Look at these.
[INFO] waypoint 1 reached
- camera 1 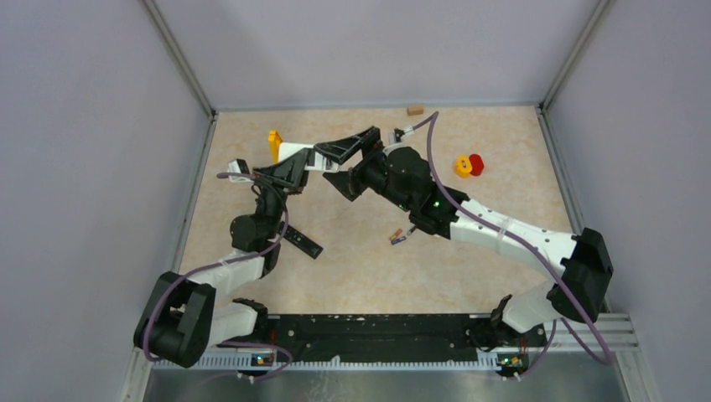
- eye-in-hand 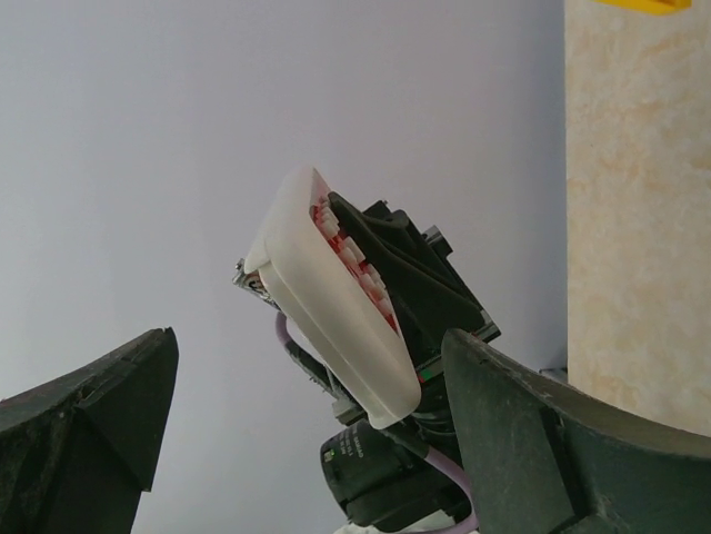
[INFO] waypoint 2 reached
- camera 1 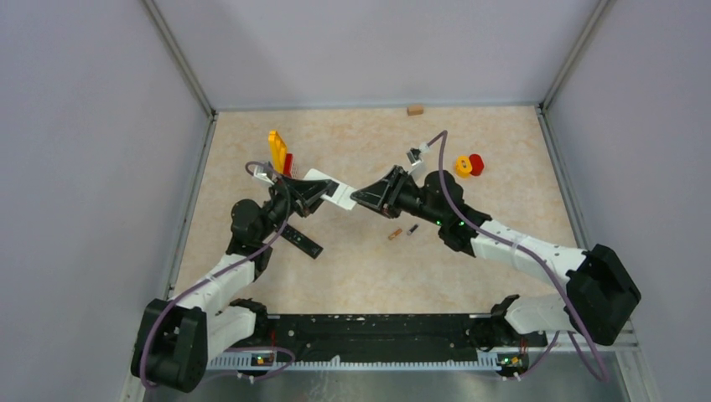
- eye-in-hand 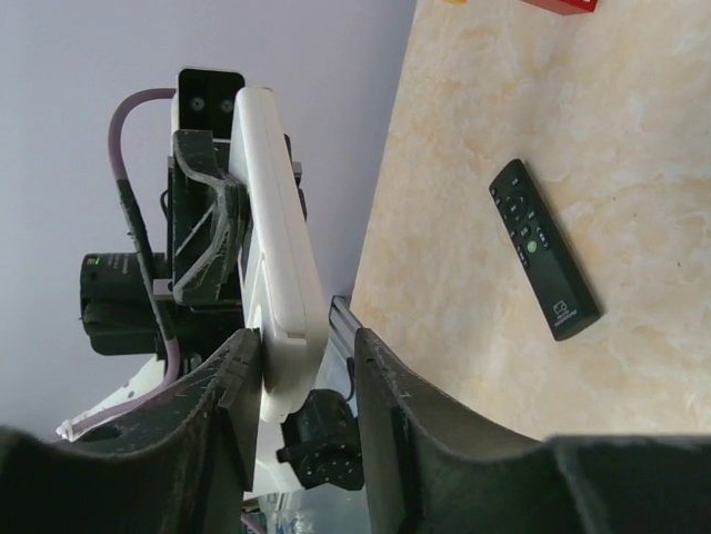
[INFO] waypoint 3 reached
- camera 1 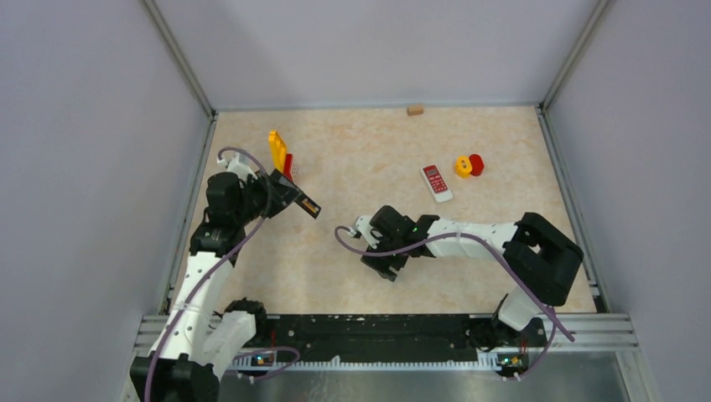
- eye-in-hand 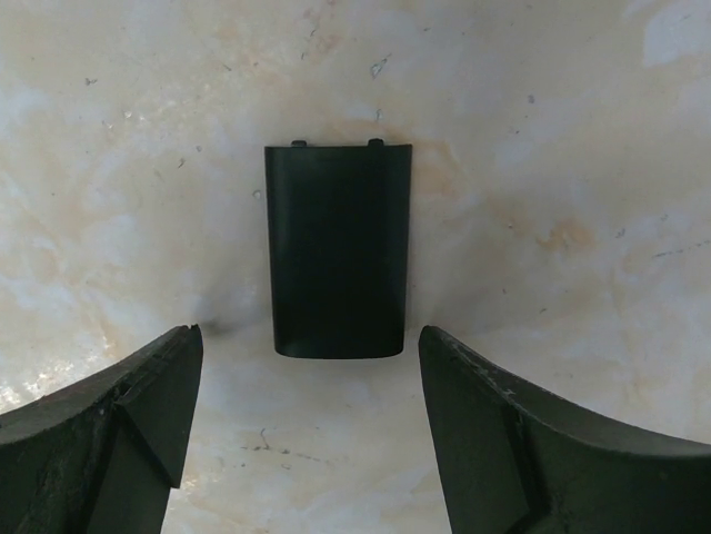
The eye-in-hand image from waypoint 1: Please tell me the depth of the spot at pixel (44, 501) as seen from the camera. 7.3 centimetres
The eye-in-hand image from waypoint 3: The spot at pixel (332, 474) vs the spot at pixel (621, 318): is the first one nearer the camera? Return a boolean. False
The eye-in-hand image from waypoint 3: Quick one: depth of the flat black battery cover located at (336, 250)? 13.5 centimetres
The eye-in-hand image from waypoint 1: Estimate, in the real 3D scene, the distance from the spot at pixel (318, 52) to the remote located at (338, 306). 57.5 centimetres
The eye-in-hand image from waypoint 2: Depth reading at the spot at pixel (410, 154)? 60.0 centimetres
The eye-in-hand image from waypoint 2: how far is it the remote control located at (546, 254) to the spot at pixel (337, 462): 25.8 centimetres
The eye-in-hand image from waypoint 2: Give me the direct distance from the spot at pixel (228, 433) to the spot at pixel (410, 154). 54.9 centimetres
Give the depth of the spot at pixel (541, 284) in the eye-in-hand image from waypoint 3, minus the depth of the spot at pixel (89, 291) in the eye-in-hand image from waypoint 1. -44.6 centimetres
